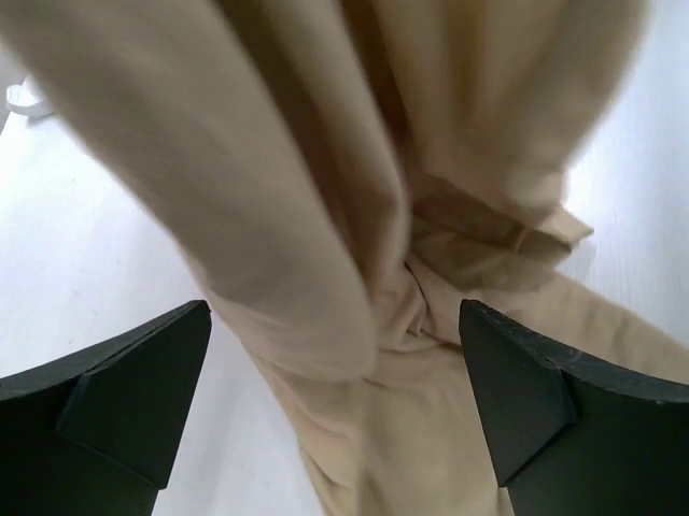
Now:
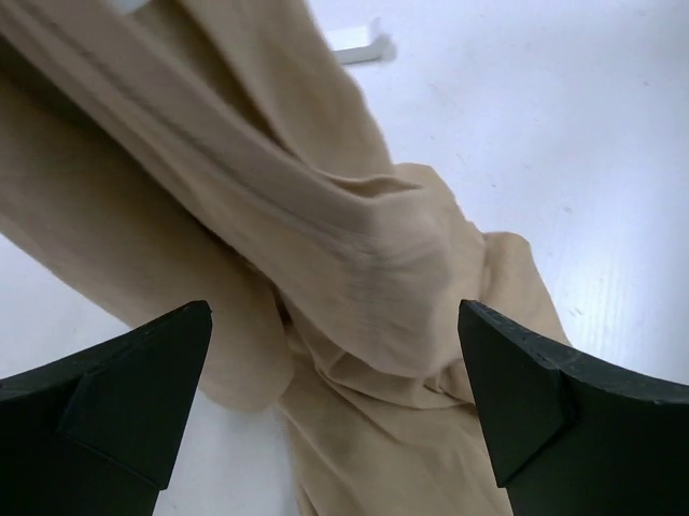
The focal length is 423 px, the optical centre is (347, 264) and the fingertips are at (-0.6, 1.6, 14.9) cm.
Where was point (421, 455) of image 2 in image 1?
[411, 397]
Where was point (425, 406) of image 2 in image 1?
[409, 349]
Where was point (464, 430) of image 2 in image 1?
[449, 367]
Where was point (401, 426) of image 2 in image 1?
[385, 370]
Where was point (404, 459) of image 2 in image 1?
[395, 404]
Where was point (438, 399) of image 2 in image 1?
[421, 341]
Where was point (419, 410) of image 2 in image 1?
[402, 354]
